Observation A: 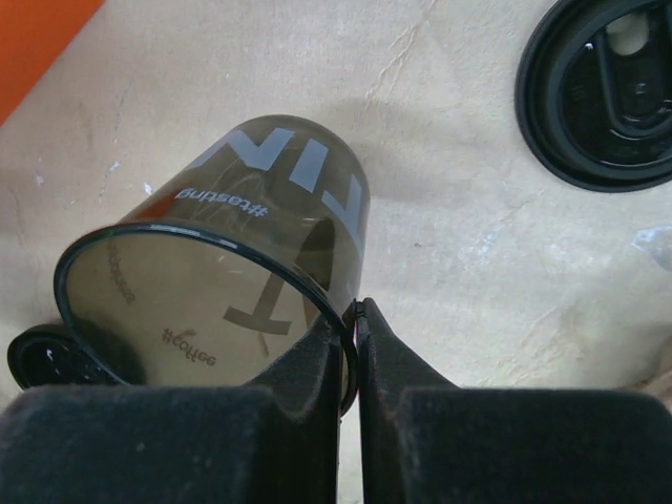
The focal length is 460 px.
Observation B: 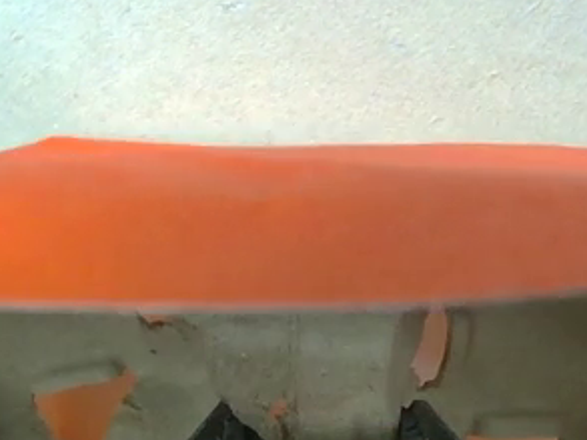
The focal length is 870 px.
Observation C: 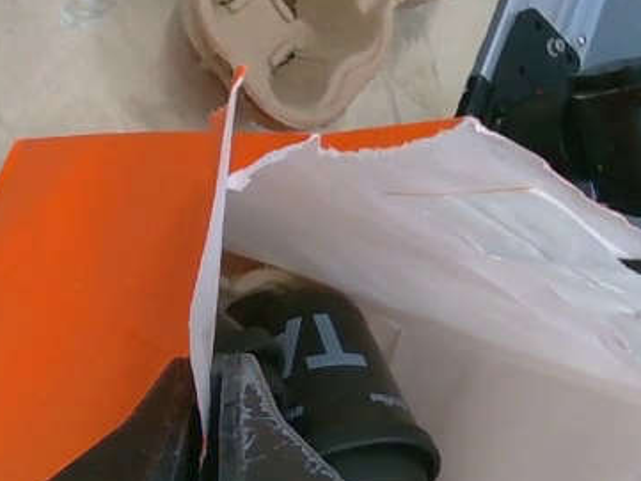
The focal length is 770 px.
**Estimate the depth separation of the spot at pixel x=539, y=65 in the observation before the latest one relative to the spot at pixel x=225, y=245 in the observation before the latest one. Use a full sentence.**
Behind the spot at pixel x=225, y=245 in the observation before the latest one, at a greater camera distance, sits the spot at pixel x=539, y=65 in the observation before the latest one, by 16.0 cm.

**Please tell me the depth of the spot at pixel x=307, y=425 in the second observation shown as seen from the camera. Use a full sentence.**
The spot at pixel x=307, y=425 in the second observation shown has a depth from the camera of 12.8 cm.

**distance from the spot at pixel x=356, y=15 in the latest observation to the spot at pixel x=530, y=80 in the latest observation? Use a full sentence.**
As the crow flies, the spot at pixel x=356, y=15 in the latest observation to the spot at pixel x=530, y=80 in the latest observation is 19.4 cm.

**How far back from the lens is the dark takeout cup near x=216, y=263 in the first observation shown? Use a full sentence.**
In camera coordinates, the dark takeout cup near x=216, y=263 in the first observation shown has a depth of 16.9 cm.

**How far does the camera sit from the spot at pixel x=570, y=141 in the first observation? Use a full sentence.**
From the lens, the spot at pixel x=570, y=141 in the first observation is about 18.1 cm away.

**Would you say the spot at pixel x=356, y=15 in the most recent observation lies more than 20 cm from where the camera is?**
Yes.

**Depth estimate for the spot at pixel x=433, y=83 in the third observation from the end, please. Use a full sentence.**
The depth at the spot at pixel x=433, y=83 in the third observation from the end is 20.3 cm.

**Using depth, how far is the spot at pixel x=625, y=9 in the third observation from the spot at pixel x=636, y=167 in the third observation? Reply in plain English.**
Straight-line distance, the spot at pixel x=625, y=9 in the third observation to the spot at pixel x=636, y=167 in the third observation: 27.0 cm.

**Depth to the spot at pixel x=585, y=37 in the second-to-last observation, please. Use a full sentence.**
The spot at pixel x=585, y=37 in the second-to-last observation lies at roughly 29.2 cm from the camera.

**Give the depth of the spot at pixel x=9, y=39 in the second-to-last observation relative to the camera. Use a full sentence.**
Measured from the camera, the spot at pixel x=9, y=39 in the second-to-last observation is 30.1 cm away.

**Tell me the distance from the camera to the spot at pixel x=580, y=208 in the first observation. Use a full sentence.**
The depth at the spot at pixel x=580, y=208 in the first observation is 20.9 cm.

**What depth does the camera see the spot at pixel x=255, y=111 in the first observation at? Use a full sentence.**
The range from the camera to the spot at pixel x=255, y=111 in the first observation is 22.7 cm.

